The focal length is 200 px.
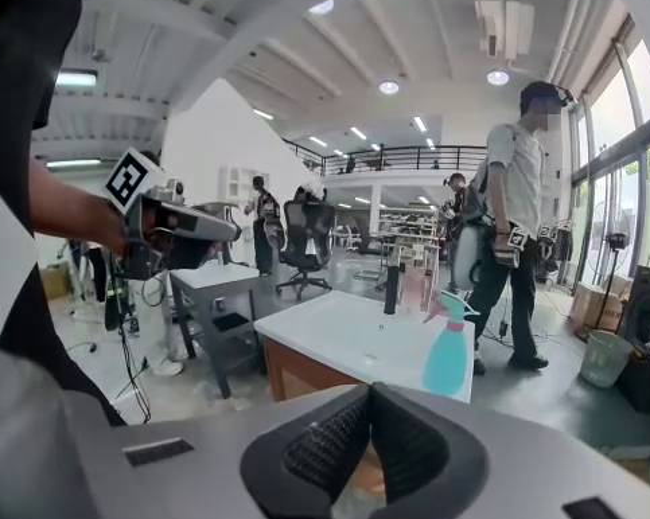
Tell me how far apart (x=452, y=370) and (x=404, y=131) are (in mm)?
8247

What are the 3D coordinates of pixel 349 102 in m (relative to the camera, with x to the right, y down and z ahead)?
(0.639, -5.886, 6.767)

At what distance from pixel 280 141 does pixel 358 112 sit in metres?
4.030

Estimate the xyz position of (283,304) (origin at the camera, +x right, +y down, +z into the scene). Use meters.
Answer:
(-0.451, 0.471, 2.162)

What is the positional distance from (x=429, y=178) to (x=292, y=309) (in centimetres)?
684.5

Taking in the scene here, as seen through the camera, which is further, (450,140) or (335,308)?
(450,140)

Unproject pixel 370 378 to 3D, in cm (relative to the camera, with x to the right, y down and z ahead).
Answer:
(9.1, 25.7, 38.8)

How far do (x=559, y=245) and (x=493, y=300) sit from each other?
4292mm

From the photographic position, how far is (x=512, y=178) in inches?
29.69

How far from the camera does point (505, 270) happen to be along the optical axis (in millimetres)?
816

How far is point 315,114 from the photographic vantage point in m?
7.772

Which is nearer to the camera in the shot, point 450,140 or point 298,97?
point 450,140

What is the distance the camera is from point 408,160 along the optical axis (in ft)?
22.115

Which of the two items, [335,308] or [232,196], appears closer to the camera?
[335,308]

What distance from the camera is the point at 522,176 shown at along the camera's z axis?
719 mm

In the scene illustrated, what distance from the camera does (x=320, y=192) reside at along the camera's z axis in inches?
79.96

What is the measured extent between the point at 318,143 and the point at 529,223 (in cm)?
940.1

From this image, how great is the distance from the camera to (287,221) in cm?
213.1

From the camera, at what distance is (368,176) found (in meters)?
7.265

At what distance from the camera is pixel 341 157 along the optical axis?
8.216 m

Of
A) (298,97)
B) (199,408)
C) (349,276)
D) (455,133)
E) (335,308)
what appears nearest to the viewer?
(335,308)

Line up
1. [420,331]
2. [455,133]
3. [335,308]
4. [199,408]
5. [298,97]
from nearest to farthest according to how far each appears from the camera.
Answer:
1. [420,331]
2. [335,308]
3. [199,408]
4. [455,133]
5. [298,97]

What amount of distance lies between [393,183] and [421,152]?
1499 mm
